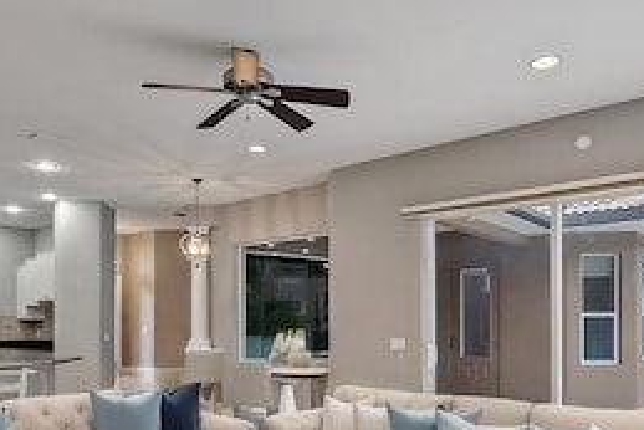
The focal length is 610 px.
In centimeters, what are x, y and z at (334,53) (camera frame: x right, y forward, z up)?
(7, 355, 85)

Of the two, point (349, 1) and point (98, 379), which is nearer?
point (349, 1)

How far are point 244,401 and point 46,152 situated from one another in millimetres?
3300

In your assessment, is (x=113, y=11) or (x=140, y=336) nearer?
(x=113, y=11)

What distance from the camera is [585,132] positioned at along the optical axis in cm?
459

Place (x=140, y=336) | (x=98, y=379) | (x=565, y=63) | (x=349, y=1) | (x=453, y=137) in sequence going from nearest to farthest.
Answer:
(x=349, y=1) < (x=565, y=63) < (x=453, y=137) < (x=98, y=379) < (x=140, y=336)

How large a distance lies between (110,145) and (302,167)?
180cm

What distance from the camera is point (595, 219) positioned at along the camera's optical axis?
5029mm

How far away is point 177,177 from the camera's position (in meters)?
6.39

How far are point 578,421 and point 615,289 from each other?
2.71 metres

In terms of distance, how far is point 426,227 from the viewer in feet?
18.0

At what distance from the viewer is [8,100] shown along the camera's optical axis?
13.8 ft

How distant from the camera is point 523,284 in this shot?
5.42 metres

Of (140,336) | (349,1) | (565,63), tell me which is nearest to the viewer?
(349,1)

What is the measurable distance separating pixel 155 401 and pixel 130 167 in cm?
299

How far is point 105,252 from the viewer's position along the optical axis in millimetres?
7494

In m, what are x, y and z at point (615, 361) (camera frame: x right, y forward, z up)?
(2.54, 5.14, -1.30)

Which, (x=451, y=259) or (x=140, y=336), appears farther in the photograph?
(x=140, y=336)

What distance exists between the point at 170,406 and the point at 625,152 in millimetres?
3519

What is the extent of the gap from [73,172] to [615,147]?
4828mm

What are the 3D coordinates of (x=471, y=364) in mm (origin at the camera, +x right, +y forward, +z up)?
(1431, 5682, -1468)

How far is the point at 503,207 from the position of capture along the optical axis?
16.2 ft

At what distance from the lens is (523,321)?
17.5ft
